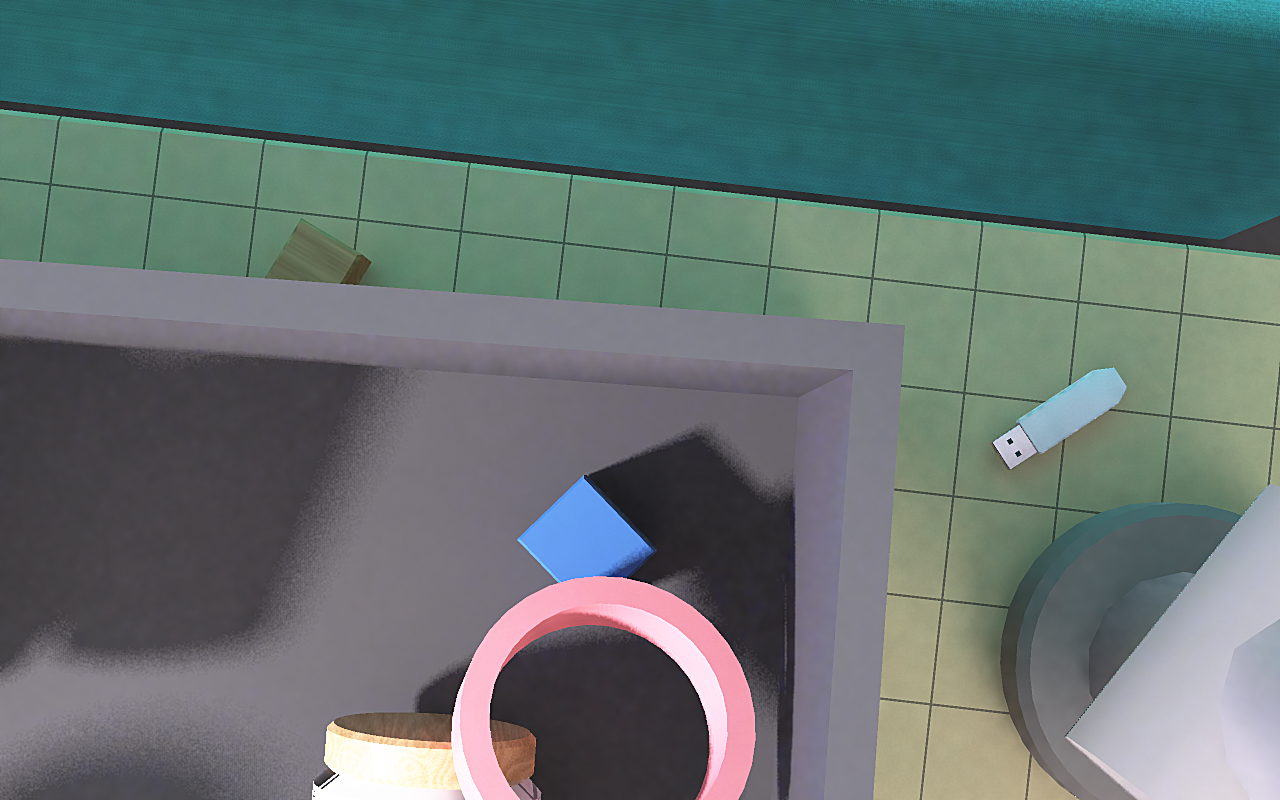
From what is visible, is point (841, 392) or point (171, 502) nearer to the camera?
point (841, 392)

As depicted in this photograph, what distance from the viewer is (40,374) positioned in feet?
2.165

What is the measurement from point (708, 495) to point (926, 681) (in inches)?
4.07

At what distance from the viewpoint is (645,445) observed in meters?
0.659

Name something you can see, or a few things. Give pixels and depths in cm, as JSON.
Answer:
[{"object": "cube", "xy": [318, 258], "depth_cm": 64.0}, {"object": "jar", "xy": [413, 758], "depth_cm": 58.1}]

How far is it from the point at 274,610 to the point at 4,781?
0.114 m

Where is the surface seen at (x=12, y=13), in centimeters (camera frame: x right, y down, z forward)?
(-35.1, -21.6, 102.4)

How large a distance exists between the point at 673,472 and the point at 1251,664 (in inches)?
9.23

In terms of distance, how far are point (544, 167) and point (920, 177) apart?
278mm

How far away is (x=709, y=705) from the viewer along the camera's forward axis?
60.0cm

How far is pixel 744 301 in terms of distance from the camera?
0.665m

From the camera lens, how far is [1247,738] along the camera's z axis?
473mm

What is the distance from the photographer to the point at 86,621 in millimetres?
656

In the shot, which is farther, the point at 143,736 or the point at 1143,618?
the point at 143,736

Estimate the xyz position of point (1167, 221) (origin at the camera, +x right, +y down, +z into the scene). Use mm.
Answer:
(365, -124, 1267)

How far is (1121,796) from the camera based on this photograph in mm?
623

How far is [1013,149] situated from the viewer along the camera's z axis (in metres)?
1.082
